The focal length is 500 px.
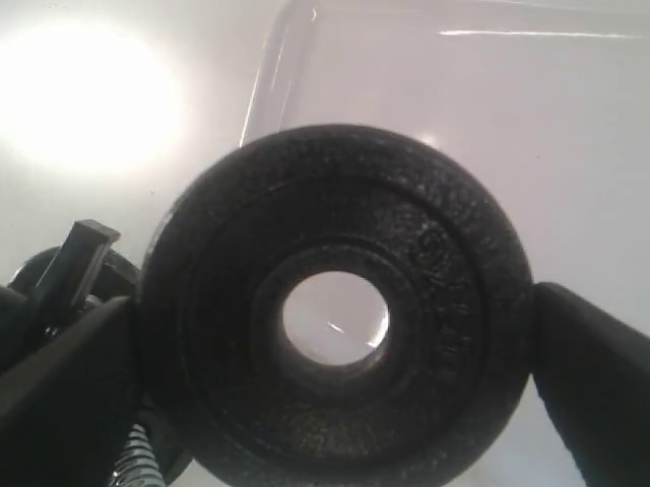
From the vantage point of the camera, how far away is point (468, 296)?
0.309ft

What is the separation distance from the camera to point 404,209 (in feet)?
0.31

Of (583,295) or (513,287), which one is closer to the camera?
(513,287)

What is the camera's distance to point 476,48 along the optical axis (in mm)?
261

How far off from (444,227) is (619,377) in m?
0.04

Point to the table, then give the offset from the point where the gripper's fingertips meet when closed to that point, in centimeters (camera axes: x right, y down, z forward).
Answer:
[92, 102], offset (-20.4, -13.8, 32.8)

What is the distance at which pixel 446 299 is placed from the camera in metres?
0.09

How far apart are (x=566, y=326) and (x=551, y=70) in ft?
0.60

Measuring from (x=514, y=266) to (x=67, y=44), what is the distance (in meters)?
0.51

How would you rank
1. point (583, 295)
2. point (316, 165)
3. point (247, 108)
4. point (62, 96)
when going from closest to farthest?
point (316, 165) < point (583, 295) < point (247, 108) < point (62, 96)

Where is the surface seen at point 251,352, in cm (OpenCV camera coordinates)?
(-1.4, 2.5, 9.6)

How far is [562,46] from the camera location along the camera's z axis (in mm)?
234

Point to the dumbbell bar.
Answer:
(129, 464)

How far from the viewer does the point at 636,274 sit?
8.07 inches

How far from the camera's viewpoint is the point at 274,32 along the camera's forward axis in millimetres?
356

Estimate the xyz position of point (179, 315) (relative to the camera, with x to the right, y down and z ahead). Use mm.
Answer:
(-27, 17, 94)

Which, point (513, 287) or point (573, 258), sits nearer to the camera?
point (513, 287)

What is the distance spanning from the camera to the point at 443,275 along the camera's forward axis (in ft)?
0.31

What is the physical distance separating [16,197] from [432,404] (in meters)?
0.53
